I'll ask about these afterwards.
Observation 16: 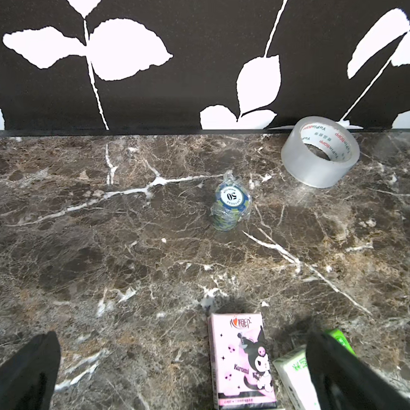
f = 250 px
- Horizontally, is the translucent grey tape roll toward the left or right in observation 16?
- right
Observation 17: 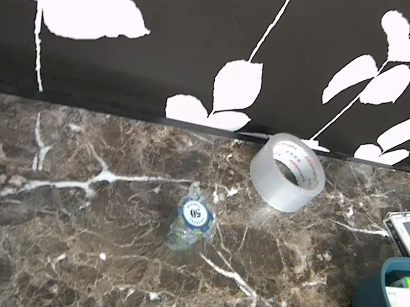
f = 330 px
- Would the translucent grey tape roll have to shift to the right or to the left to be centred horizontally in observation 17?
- left
